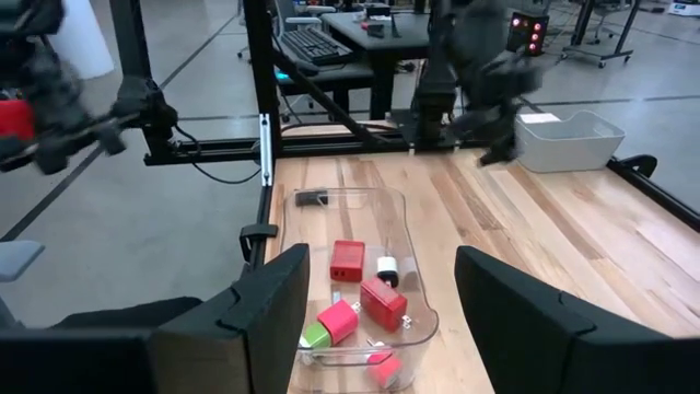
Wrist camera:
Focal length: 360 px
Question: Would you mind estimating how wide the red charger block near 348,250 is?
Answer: 1.7 inches.

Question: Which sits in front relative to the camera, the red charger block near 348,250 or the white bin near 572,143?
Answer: The red charger block.

